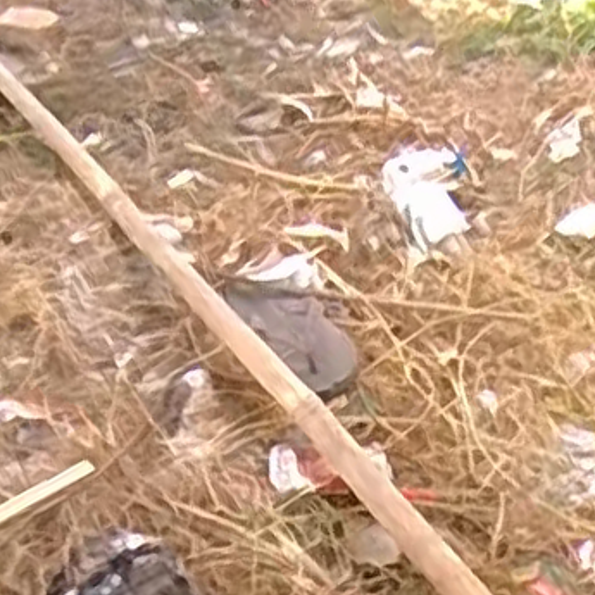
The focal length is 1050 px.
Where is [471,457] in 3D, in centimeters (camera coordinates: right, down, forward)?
(19.2, 17.7, 114.5)

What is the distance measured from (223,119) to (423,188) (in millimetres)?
401

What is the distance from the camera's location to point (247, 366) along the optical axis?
1228 mm

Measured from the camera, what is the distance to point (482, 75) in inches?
76.06

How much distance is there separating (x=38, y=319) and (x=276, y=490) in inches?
15.81

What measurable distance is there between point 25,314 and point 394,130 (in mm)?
711

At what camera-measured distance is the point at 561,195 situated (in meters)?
1.546

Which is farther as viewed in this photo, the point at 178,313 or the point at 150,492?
the point at 178,313

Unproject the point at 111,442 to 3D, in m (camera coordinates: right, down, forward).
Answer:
(-0.210, 0.163, 1.172)

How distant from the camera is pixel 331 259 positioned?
1.434m

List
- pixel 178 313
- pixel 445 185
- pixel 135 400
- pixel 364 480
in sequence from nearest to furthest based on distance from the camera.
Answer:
pixel 364 480 < pixel 135 400 < pixel 178 313 < pixel 445 185

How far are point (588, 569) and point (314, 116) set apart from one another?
0.989 m

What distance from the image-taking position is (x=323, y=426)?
1135mm

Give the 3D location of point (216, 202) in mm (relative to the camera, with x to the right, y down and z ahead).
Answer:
(-121, -141, 1573)

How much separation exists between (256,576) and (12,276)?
57.7cm

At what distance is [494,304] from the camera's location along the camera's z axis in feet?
4.463

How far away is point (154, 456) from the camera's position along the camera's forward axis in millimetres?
1158

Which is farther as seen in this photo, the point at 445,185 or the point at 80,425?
the point at 445,185

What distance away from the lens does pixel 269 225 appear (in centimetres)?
150.7

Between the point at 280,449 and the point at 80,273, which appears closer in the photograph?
the point at 280,449

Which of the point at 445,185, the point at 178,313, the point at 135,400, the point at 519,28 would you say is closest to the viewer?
the point at 135,400

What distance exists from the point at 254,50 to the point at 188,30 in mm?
182

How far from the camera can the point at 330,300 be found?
53.87 inches
